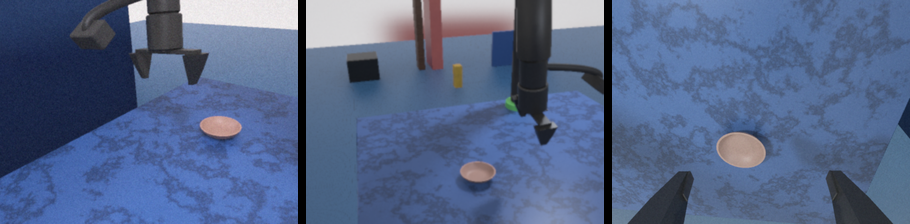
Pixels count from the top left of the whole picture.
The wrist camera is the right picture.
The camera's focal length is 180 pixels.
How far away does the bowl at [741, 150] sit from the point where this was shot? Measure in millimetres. 300 mm
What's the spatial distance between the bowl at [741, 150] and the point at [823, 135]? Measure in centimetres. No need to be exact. 13 cm
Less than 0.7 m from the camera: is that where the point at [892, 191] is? no
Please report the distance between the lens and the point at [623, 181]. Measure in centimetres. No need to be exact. 40 cm
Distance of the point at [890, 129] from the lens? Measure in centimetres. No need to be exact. 25 cm
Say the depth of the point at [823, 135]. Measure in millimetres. 269 mm
